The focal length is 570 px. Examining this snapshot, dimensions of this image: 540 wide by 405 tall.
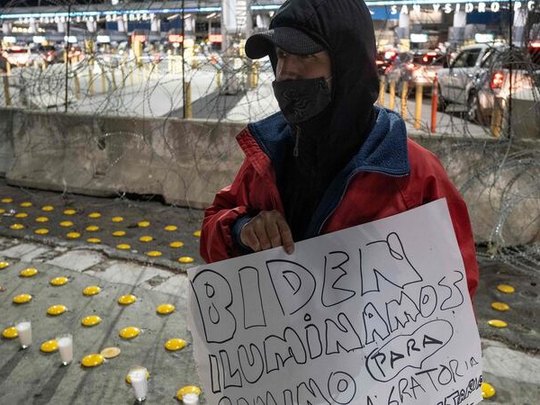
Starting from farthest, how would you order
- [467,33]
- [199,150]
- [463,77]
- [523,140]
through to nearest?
[467,33] → [463,77] → [199,150] → [523,140]

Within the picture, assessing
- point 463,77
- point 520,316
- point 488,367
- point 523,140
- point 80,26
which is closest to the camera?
point 488,367

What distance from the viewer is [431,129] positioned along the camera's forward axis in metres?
7.26

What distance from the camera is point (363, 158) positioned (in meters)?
1.65

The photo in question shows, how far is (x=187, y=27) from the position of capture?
24.7 meters

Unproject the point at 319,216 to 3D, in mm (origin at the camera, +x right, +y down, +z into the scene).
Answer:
(150, 43, 1744)

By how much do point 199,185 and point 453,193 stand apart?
510cm

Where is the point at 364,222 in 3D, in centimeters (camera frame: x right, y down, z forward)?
(29, 6, 173)

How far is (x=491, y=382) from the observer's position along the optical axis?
328 cm

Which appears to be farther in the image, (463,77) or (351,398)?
(463,77)

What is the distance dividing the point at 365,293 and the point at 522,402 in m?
1.90

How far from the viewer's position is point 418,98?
8.42 m

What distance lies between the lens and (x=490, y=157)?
205 inches

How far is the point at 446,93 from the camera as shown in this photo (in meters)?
13.3

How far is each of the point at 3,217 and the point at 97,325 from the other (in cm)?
313

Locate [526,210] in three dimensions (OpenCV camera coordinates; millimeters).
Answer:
(2362, 71, 5173)

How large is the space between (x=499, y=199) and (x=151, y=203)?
3958 millimetres

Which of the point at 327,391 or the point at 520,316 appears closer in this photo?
the point at 327,391

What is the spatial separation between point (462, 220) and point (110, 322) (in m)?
3.05

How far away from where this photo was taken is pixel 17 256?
5390 mm

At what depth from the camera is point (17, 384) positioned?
341 centimetres

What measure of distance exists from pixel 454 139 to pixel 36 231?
14.2ft

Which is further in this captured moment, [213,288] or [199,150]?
[199,150]
